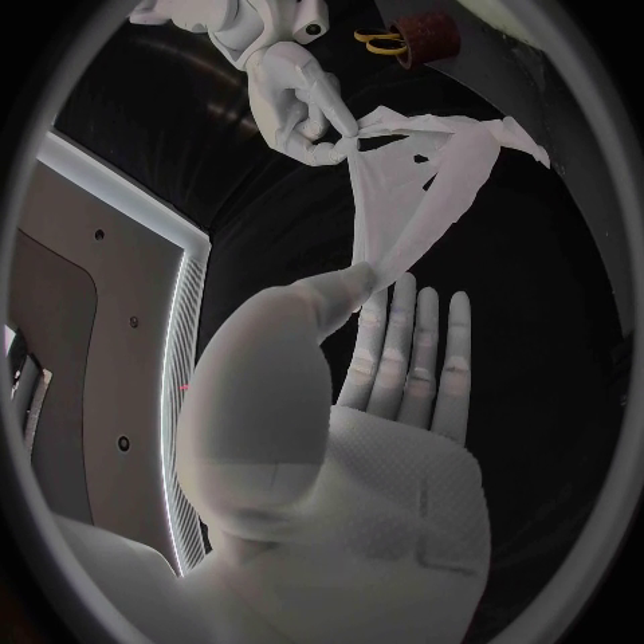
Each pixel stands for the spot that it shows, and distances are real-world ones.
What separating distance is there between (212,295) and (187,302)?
253mm

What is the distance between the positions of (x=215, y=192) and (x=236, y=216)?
0.755 feet

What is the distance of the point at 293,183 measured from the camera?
866 millimetres

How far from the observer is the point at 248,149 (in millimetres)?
896

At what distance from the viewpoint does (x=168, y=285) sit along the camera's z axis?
1000 millimetres

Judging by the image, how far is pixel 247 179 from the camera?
3.447 ft

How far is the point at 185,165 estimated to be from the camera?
2.694 feet

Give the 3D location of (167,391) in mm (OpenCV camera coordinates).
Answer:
(-1046, 364, 916)

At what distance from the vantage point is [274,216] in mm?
888

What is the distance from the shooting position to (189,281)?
1150mm

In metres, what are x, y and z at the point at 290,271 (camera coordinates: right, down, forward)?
(-0.141, -0.171, 0.741)

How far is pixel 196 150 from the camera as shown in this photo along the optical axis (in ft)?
2.557

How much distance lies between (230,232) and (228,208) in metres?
0.199

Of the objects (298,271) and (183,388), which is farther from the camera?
(183,388)

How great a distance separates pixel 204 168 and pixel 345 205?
3.341 ft

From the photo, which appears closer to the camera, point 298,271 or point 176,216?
point 298,271
